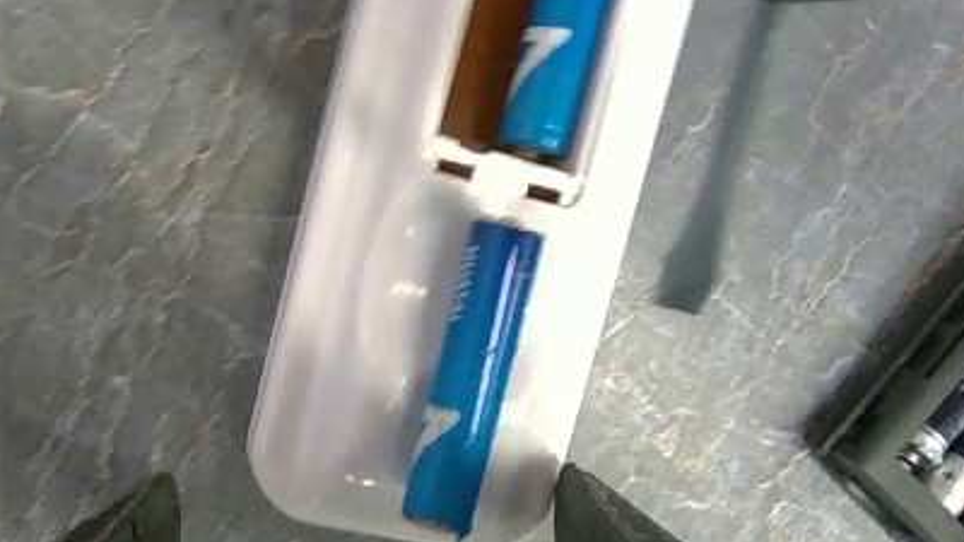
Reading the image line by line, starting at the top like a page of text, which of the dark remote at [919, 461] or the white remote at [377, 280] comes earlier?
The white remote
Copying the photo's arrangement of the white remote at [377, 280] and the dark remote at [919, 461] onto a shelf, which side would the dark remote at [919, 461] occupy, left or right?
Right
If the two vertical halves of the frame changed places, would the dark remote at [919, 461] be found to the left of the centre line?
Yes
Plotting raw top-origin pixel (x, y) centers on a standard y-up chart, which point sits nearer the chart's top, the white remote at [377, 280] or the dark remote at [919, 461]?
The dark remote
